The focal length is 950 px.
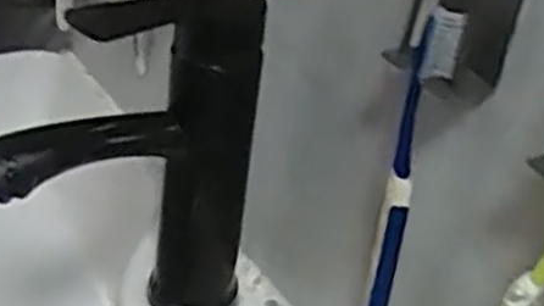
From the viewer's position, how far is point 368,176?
1.583 feet

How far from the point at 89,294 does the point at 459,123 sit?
0.354 m

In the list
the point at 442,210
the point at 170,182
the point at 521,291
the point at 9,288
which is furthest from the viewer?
the point at 9,288

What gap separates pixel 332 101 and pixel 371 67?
4.3cm

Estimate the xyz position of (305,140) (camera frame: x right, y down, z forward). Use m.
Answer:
(0.018, -0.007, 0.511)

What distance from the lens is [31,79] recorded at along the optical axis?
2.358 ft

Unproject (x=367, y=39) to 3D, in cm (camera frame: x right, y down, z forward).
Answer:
(4.3, -5.1, 42.8)

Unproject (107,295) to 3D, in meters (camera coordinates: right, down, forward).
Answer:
(-0.116, 0.101, 0.678)

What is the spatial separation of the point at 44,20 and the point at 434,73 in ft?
1.360

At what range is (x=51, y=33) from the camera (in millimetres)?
712

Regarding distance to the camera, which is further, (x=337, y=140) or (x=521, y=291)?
(x=337, y=140)

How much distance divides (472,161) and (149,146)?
151mm

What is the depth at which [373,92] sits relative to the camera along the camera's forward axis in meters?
0.451

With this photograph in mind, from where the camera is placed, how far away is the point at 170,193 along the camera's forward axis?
19.47 inches

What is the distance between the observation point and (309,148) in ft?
1.680

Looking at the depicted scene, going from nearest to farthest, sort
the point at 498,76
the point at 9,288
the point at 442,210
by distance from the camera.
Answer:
1. the point at 498,76
2. the point at 442,210
3. the point at 9,288

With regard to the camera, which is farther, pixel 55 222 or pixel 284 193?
pixel 55 222

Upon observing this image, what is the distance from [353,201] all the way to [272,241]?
71 millimetres

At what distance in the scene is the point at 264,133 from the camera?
1.748 ft

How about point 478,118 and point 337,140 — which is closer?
point 478,118

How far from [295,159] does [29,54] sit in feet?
0.960

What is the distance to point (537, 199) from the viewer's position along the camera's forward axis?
0.389 metres

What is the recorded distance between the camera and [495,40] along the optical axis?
0.378m
